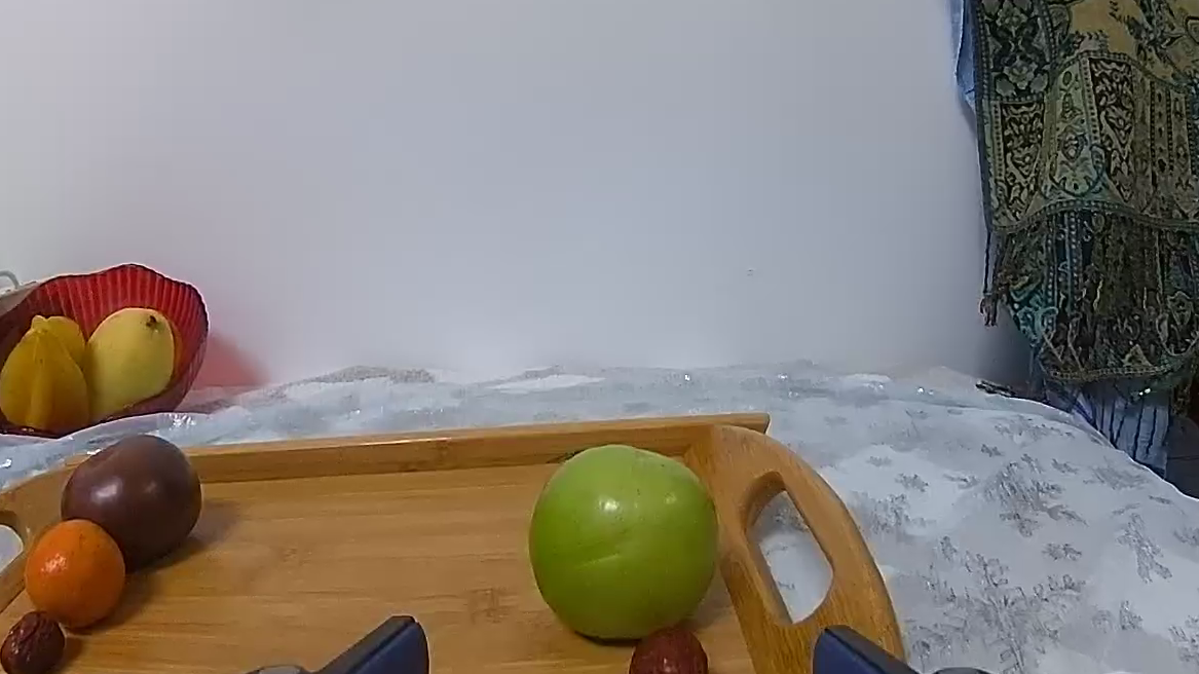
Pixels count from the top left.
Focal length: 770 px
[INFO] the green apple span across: 5.8 centimetres
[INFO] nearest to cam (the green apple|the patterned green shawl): the green apple
